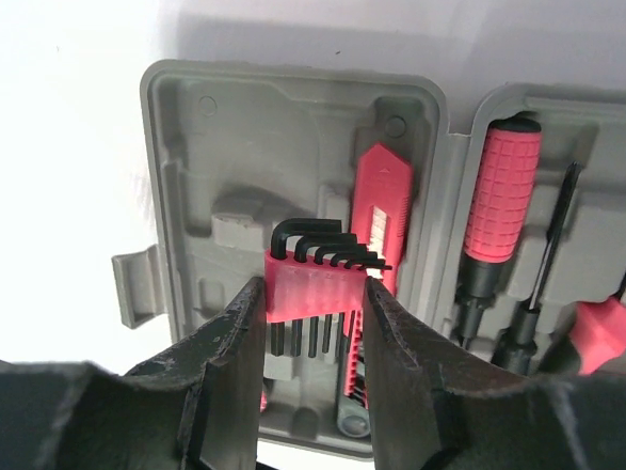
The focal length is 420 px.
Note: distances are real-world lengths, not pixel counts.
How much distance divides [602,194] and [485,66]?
66mm

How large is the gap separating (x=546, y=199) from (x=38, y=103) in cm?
23.5

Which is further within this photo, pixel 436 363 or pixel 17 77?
pixel 17 77

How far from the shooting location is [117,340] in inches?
10.32

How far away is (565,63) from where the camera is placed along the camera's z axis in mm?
154

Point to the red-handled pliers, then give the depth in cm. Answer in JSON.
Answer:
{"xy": [606, 327], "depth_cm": 16.8}

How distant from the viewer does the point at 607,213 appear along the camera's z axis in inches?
6.08

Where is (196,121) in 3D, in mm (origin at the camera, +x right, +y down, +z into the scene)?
(-52, -51, 189)

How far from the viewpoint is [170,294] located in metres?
0.209

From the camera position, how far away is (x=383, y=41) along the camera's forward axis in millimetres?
163

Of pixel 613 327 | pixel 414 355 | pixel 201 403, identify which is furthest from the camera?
pixel 613 327

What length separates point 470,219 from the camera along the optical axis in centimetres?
16.5

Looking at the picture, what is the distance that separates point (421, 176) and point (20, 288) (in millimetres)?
251

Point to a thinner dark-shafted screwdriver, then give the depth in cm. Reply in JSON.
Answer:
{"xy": [547, 259], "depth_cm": 16.8}

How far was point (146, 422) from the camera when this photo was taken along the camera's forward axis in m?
0.047

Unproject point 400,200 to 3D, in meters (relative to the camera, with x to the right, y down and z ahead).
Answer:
(0.036, -0.014, 0.171)

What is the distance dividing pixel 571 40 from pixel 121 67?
0.186m

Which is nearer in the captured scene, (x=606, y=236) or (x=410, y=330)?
(x=410, y=330)

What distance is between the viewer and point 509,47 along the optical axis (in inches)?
6.13

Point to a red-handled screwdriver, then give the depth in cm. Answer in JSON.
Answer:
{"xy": [501, 194], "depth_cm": 15.3}
